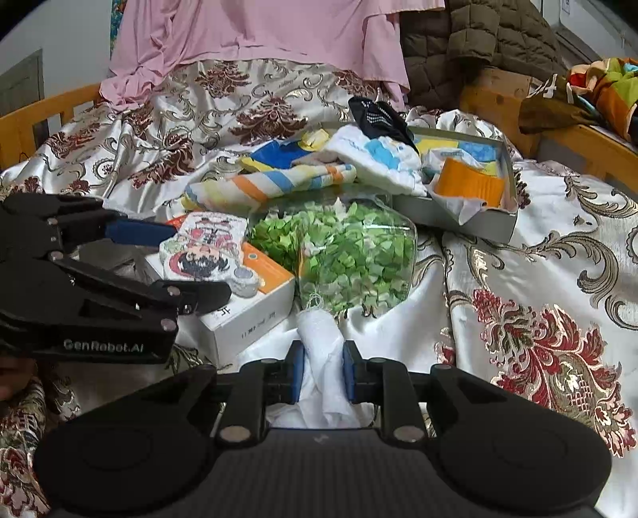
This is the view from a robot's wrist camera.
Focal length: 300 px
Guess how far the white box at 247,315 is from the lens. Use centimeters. It's roughly 18.8 cm from the lens.
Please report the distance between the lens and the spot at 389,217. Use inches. Approximately 9.0 in.
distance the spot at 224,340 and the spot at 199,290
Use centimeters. 4.2 cm or so.
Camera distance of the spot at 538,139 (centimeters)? It's roughly 43.3 cm from the lens.
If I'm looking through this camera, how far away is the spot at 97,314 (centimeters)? Looks like 9.2 cm.
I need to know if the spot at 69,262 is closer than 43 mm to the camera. No.
